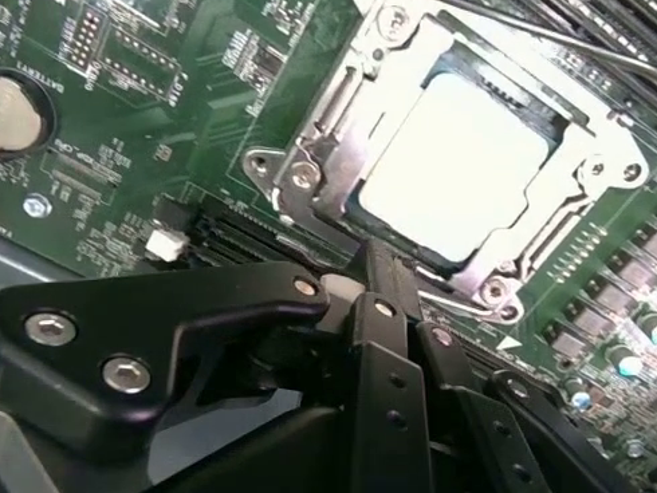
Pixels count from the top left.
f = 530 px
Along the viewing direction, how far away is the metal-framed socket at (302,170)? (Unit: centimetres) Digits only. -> 15.2
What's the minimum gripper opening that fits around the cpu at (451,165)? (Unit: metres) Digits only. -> 0.044
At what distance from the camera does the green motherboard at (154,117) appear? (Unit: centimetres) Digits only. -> 15.1
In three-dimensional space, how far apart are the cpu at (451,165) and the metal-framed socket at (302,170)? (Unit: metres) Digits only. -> 0.042
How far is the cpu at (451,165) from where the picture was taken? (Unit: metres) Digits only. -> 0.149
